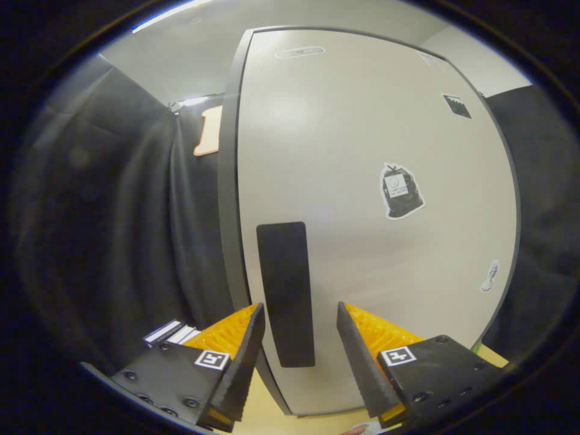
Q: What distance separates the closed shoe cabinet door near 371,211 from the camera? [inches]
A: 5.6in
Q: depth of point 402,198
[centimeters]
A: 14.1cm
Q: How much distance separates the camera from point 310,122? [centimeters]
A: 14.7cm
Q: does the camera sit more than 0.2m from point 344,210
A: nope
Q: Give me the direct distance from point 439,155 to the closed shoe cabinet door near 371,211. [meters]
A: 0.102m
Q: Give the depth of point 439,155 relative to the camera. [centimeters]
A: 14.0cm
